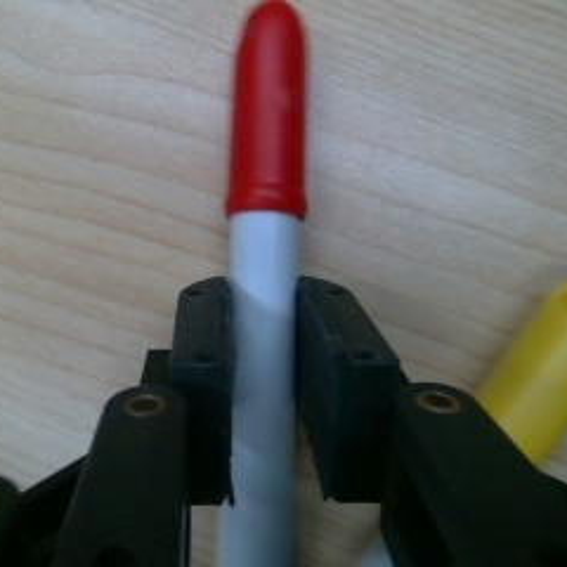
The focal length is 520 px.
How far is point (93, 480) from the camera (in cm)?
5.6
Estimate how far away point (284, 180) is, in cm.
8.8
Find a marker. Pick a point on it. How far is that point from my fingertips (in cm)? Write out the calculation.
Where the fingertips would meet: pixel (259, 313), depth ≈ 11.2 cm
Marker: pixel (265, 201), depth ≈ 8.7 cm
Ahead = object depth − fingertip depth = 8.7 − 11.2 = -2.5 cm
Right of the fingertips ≈ -0.1 cm
Down from the fingertips ≈ -2.0 cm
Straight-line distance = √(ahead² + right² + down²) = √((-2.5)² + (-0.1)² + (-2.0)²) = 3.2 cm
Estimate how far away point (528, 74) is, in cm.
11.8
